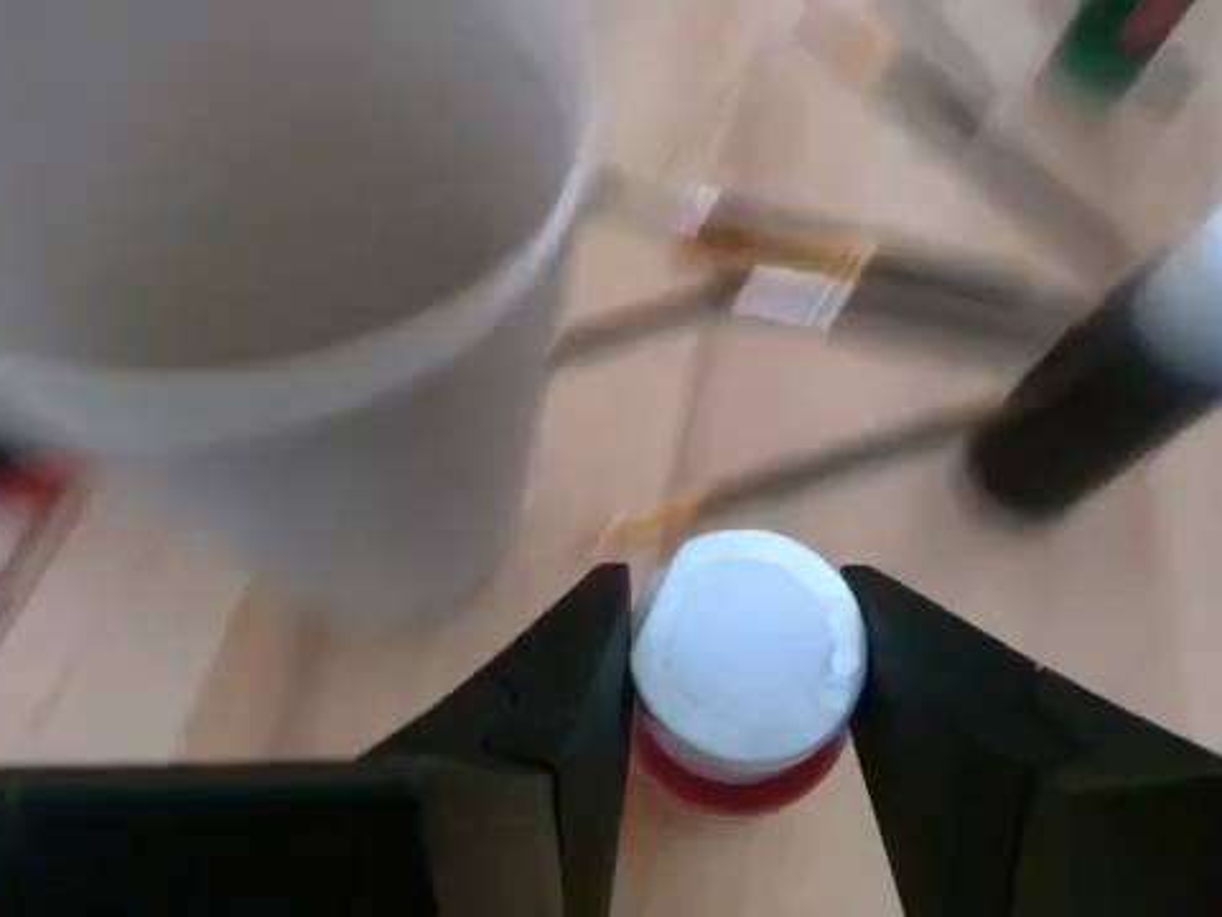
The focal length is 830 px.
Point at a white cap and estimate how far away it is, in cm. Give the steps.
Position in the image: (749, 640)
Edge pixels: (700, 774), (799, 544)
Size in pixels = √((799 - 700)² + (774 - 544)²) = 250 px
Actual size ≈ 2.7 cm
Distance from the camera = focal length × actual size / size in pixels = 830 × 2.7 / 250 = 9.0 cm
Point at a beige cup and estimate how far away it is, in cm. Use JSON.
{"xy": [212, 205], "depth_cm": 14.0}
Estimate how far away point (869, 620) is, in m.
0.090
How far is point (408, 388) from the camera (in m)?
0.087
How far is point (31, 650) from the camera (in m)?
0.180
